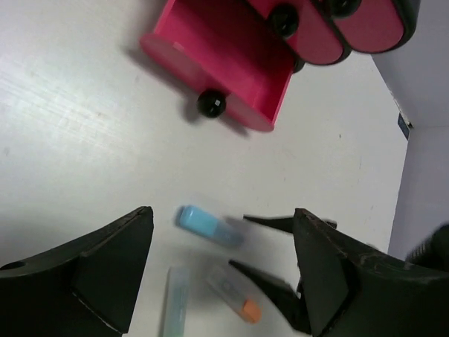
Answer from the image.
How far ahead of the fingertips is the blue stick at [208, 225], measured along the gripper's pointing direction?

Approximately 8.7 centimetres

how far is the orange-tipped stick at [236, 294] off the gripper centerline, left or right?

1.1 centimetres to the right

Along the gripper's pointing direction, how far is the fingertip plane from the orange-tipped stick at [236, 294]?

Approximately 4.2 centimetres

